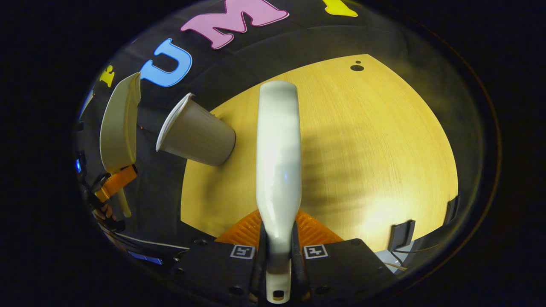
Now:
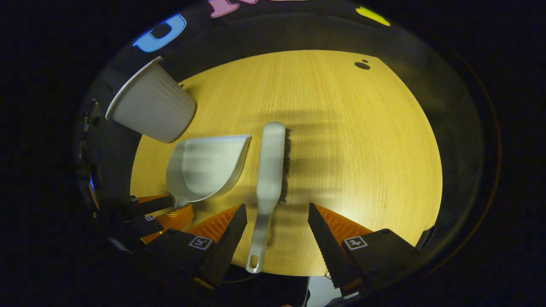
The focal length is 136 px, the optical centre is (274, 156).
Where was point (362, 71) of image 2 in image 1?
[358, 74]
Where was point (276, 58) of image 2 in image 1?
[287, 79]
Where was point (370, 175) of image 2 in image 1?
[381, 157]
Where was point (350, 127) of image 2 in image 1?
[358, 125]
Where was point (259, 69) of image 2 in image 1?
hidden
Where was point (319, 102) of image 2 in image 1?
[330, 111]
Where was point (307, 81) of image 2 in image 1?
[317, 96]
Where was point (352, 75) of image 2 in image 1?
[350, 80]
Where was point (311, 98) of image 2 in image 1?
[324, 110]
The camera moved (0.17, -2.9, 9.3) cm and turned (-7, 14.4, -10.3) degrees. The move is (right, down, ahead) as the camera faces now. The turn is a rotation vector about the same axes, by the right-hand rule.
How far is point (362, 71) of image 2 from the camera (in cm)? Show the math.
Same point in image 1: (358, 74)
Lens distortion: too large to triangulate
Depth ≈ 27.1 cm
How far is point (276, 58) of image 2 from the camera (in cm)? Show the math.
Same point in image 1: (287, 79)
Lens distortion: too large to triangulate
Depth ≈ 36.7 cm
